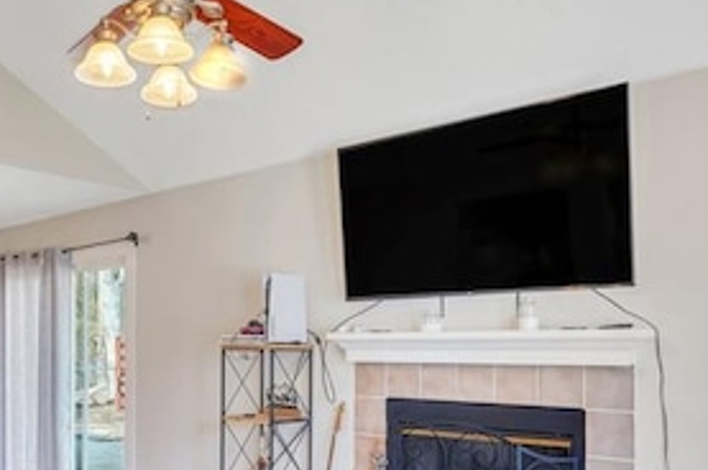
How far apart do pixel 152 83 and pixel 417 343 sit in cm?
203

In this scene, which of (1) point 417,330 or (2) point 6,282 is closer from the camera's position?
(1) point 417,330

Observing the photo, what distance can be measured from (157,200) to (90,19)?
173 cm

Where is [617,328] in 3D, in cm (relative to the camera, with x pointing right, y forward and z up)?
(112, 338, -43)

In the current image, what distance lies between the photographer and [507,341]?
3.56 meters

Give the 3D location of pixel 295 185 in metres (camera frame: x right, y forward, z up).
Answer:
(-0.38, 4.58, 0.29)

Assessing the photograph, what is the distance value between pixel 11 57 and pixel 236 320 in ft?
6.90

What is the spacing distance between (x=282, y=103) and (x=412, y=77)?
0.76 m

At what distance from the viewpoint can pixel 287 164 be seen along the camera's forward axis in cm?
464

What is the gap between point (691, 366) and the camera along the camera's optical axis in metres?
3.26

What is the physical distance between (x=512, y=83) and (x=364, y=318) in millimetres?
1424

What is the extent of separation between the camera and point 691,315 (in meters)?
3.29

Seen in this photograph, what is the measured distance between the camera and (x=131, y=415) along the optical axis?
5.26 meters

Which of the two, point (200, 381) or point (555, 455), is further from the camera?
point (200, 381)

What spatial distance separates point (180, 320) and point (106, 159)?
1227 millimetres

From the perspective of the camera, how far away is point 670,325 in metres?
3.32

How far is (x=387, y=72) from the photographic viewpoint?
12.4 ft

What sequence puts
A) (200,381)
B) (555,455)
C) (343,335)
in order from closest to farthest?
(555,455)
(343,335)
(200,381)

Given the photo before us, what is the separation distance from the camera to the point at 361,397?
414cm

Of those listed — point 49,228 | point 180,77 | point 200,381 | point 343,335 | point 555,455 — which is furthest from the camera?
point 49,228

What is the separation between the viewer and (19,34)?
4.09 meters

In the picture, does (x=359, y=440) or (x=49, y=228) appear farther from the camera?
(x=49, y=228)

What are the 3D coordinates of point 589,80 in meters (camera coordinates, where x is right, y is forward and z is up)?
(0.99, 3.55, 0.64)
